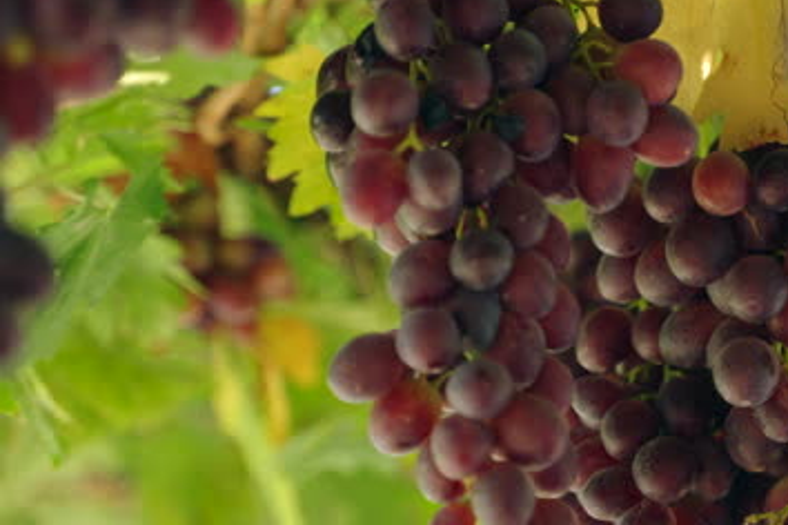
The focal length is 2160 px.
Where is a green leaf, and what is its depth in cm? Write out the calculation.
Position in the image: (94, 254)
Edge pixels: (25, 359), (159, 165)
Apparent size = √((159 − 25)² + (359 − 165)²) = 236 px
True size ≈ 7.4 cm
Depth = focal length × true size / apparent size = 2160 × 7.4 / 236 = 67.7 cm
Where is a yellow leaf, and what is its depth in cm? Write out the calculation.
Position in the image: (288, 348)
Edge pixels: (263, 314), (314, 383)
Apparent size = √((314 − 263)² + (383 − 314)²) = 86 px
True size ≈ 4.0 cm
Depth = focal length × true size / apparent size = 2160 × 4.0 / 86 = 100.5 cm
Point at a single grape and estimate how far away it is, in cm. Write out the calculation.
Position in the image: (751, 290)
Edge pixels: (711, 299), (786, 279)
Apparent size = √((786 − 711)² + (299 − 279)²) = 78 px
True size ≈ 2.2 cm
Depth = focal length × true size / apparent size = 2160 × 2.2 / 78 = 60.9 cm
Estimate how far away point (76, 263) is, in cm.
67.0
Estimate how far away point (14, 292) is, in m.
0.44
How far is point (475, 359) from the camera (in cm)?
54.0
